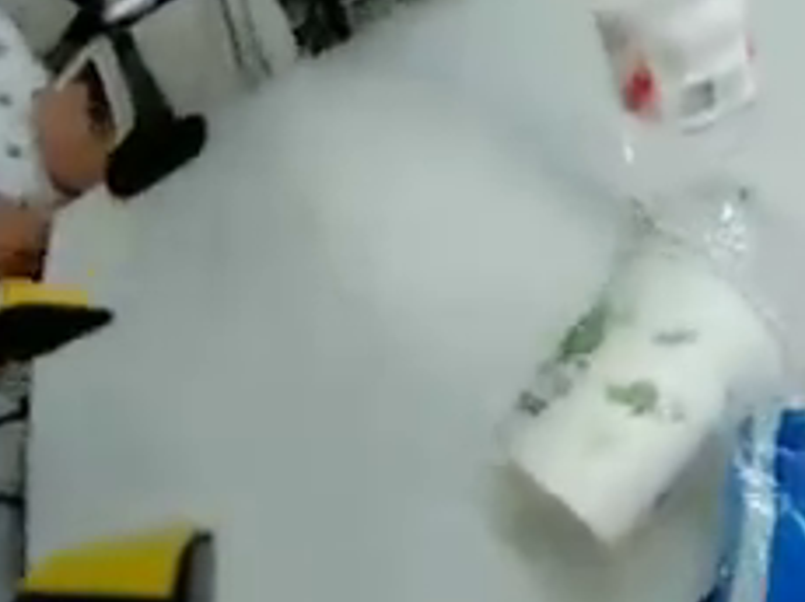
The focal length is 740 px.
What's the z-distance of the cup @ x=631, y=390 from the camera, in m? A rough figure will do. 0.19
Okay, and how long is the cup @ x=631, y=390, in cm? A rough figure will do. 8
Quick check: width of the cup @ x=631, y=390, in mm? 50
